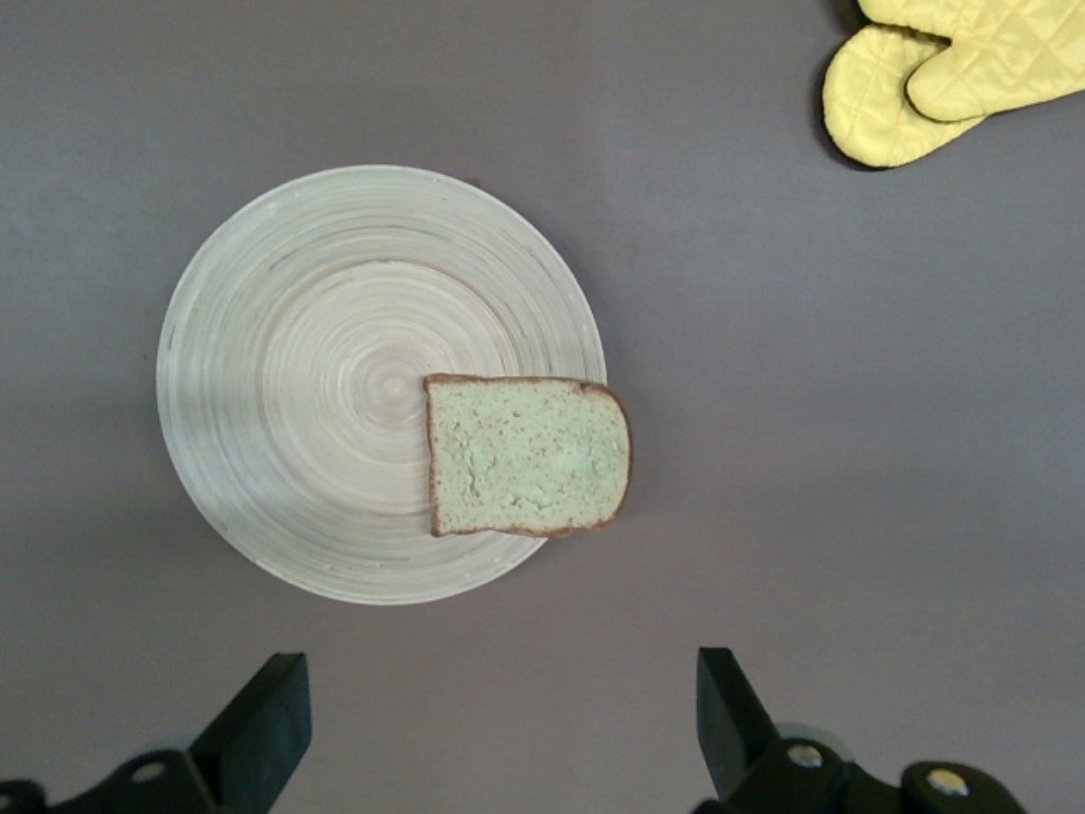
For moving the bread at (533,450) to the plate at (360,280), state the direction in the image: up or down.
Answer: up
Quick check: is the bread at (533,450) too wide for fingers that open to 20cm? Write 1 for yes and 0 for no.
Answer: 0
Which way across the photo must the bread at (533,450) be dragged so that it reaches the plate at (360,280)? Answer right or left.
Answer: left
